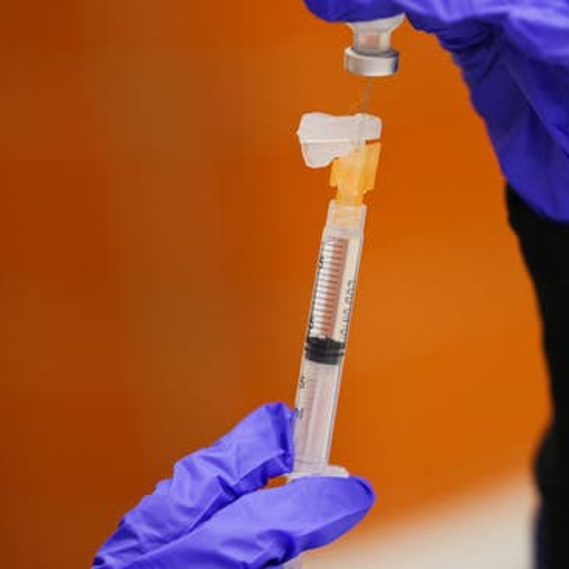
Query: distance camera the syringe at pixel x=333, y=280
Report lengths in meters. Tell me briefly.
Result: The depth of the syringe at pixel x=333, y=280 is 0.461m.
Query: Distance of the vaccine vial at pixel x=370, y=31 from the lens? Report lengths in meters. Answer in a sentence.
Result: The image puts the vaccine vial at pixel x=370, y=31 at a depth of 0.424m.
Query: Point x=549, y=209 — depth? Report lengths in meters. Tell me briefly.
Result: The image puts point x=549, y=209 at a depth of 0.468m.
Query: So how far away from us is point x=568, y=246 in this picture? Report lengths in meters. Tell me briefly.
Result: Along the camera's viewing axis, point x=568, y=246 is 0.464m out.
